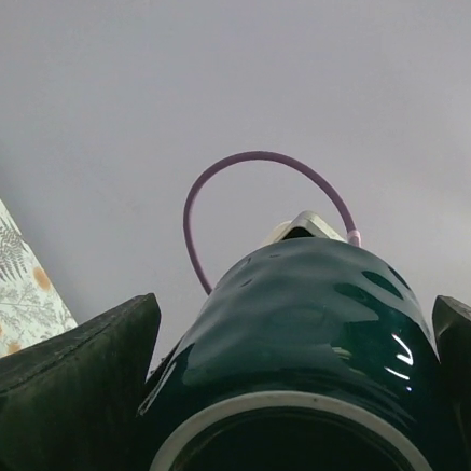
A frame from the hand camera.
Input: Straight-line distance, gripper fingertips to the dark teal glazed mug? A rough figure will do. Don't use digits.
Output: Two inches
